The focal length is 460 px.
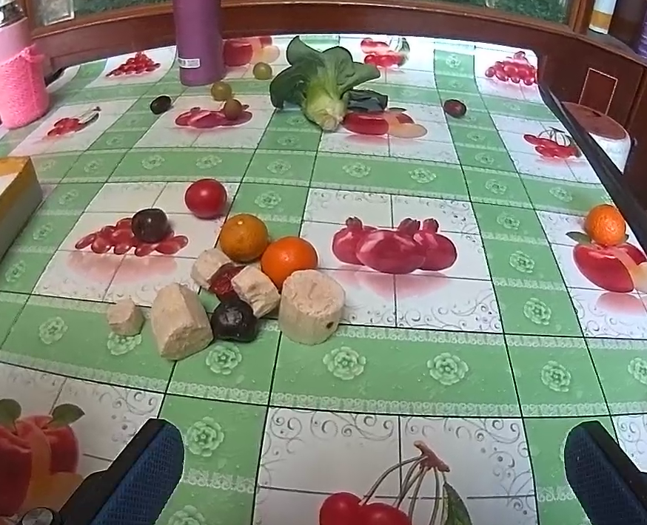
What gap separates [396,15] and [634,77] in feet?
2.455

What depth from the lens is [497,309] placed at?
276 mm

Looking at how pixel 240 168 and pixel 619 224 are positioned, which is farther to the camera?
pixel 240 168

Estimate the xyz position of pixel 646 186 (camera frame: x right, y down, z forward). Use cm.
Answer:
(111.4, -28.7, 128.3)

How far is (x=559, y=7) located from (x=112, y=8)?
1.394 m

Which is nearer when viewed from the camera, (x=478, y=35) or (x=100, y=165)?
(x=100, y=165)

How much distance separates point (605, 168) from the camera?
41.3cm

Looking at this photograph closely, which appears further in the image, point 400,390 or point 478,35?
point 478,35

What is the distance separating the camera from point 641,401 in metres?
0.217

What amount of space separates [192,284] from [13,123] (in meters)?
0.452

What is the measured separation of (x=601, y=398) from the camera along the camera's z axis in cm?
22.2

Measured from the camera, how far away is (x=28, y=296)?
0.281 m

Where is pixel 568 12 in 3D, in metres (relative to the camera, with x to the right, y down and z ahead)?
(0.735, -0.801, 1.117)

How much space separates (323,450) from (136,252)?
19.9 cm

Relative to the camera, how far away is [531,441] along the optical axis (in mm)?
206

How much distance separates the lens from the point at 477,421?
0.216m

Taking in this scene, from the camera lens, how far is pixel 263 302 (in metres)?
0.251

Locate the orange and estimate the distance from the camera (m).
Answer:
[288, 258], 0.267 m
